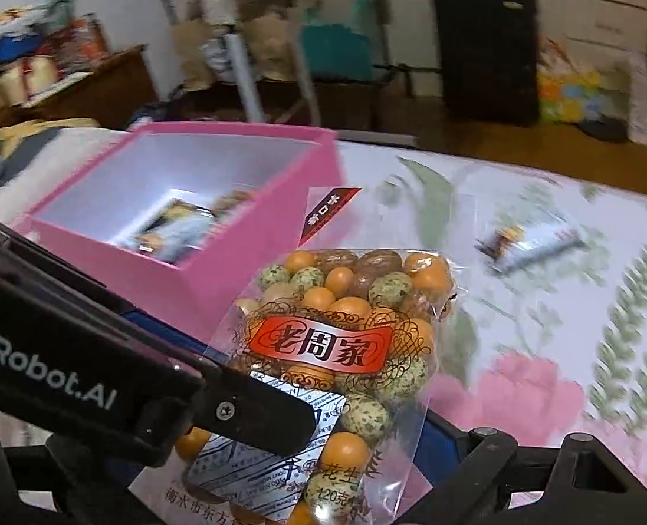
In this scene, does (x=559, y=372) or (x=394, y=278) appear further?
(x=559, y=372)

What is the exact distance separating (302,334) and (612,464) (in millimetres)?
109

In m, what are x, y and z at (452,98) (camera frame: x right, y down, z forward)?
(0.488, -0.619, 1.531)

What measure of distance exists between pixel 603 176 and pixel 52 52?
189.5cm

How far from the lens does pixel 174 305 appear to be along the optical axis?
0.324 m

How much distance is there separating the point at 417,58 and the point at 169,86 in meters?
1.138

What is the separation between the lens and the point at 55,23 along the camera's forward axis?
3.965 ft

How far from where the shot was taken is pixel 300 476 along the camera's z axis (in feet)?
0.376

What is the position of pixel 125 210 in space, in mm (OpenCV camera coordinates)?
(-259, -74, 540)

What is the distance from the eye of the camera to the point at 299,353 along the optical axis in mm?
148

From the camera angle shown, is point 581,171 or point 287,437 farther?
point 581,171

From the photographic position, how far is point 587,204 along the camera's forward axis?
433 mm

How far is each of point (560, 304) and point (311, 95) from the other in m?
1.273

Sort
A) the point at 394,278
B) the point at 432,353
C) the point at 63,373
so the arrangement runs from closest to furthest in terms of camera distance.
the point at 63,373 → the point at 432,353 → the point at 394,278

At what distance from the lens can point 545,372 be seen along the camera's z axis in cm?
29.3

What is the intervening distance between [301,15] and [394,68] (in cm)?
40.5

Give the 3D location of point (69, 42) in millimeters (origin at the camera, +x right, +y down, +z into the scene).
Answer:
(-863, -814, 1237)

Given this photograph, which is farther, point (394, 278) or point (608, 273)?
point (608, 273)

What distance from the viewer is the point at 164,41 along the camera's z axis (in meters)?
1.790

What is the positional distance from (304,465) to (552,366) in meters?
0.255

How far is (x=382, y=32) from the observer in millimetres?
1479

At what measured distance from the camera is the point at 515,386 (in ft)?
0.945

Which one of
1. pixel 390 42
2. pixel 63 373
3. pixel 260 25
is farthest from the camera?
pixel 390 42
